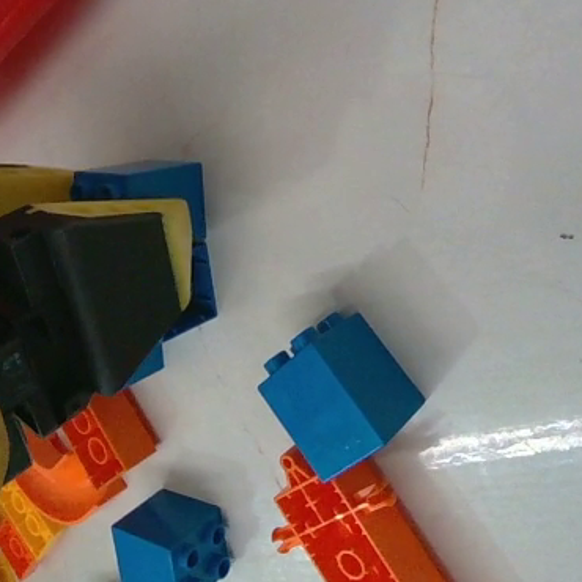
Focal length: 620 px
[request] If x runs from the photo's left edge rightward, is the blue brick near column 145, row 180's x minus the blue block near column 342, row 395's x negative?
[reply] yes
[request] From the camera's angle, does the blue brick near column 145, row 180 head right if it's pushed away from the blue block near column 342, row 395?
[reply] no
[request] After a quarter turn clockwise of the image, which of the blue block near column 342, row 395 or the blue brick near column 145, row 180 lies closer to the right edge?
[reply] the blue brick
